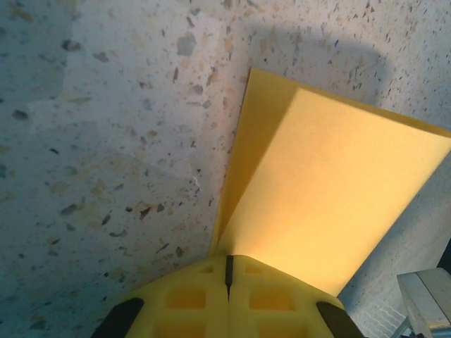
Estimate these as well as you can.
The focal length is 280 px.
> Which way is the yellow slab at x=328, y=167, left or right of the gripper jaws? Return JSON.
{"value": "right"}
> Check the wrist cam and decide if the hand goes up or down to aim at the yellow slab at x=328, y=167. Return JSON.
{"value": "up"}
